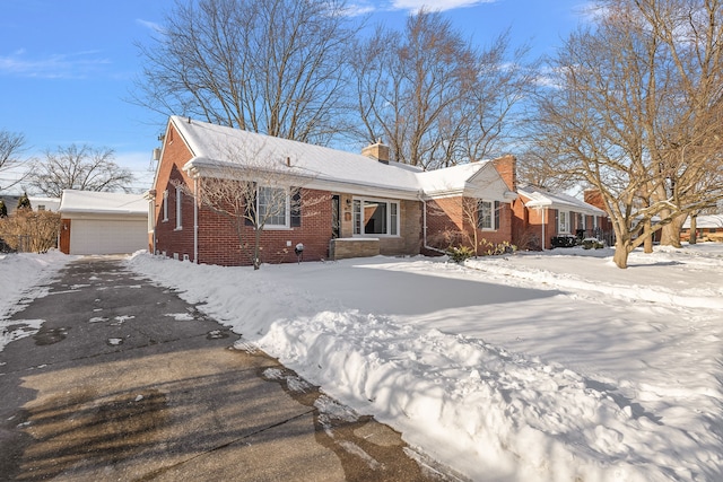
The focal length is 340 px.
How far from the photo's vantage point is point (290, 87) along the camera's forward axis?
87.3 ft

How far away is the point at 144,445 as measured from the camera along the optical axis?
2379mm

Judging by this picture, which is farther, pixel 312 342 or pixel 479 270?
pixel 479 270

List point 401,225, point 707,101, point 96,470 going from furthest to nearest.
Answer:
point 401,225, point 707,101, point 96,470

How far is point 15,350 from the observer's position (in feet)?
13.5

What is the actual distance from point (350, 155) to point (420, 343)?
1500 cm

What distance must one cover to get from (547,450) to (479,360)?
1.31m

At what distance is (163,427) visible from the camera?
260 cm

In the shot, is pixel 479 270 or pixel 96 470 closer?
pixel 96 470

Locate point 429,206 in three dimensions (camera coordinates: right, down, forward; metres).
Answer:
(3.40, -1.74, 17.12)

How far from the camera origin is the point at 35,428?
257 centimetres

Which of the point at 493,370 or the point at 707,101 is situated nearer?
the point at 493,370

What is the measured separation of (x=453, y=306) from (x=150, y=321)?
4868mm

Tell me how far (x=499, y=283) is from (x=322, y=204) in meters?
7.32

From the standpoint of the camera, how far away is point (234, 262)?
1105cm

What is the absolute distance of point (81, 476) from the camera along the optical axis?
2.08m

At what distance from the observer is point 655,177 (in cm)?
1006

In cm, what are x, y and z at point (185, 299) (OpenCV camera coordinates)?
(-348, 116, 681)

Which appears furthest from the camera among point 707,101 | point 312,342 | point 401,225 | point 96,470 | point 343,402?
point 401,225

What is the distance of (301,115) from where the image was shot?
1084 inches

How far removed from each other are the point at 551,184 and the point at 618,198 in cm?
216

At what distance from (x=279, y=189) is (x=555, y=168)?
31.5 ft

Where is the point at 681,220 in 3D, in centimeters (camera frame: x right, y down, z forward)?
(2417, -153, 2594)
